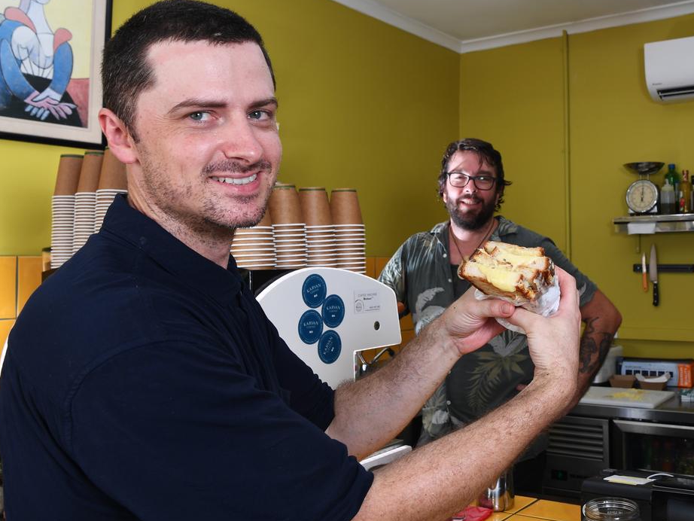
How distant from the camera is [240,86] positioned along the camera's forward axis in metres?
1.02

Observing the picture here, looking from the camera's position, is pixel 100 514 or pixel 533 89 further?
pixel 533 89

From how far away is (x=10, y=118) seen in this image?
235 cm

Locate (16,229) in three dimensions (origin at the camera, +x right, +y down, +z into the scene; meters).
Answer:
(-1.06, -0.10, 2.41)

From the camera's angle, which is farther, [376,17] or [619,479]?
[376,17]

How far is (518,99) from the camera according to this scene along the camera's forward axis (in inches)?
174

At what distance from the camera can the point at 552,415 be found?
41.2 inches

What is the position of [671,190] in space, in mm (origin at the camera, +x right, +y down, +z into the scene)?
(1652, -355, 3782)

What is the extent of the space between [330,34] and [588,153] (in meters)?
1.64

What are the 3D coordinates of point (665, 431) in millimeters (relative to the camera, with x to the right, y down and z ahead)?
(1401, 749, 3263)

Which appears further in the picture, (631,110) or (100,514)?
(631,110)

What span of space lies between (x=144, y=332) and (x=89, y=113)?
6.54 feet

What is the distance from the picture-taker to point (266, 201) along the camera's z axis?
1.09m

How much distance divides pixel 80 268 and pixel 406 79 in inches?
135

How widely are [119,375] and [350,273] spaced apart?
1.02 metres

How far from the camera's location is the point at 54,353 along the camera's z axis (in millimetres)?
788

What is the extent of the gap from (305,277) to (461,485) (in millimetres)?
785

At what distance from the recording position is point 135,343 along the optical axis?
2.55 ft

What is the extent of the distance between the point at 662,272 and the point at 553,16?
1.51 metres

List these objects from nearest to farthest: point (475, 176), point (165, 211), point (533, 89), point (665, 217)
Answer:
point (165, 211), point (475, 176), point (665, 217), point (533, 89)

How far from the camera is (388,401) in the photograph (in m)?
1.38

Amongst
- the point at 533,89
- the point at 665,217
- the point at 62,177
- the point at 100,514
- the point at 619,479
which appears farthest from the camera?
the point at 533,89

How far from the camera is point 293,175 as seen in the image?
11.1 ft
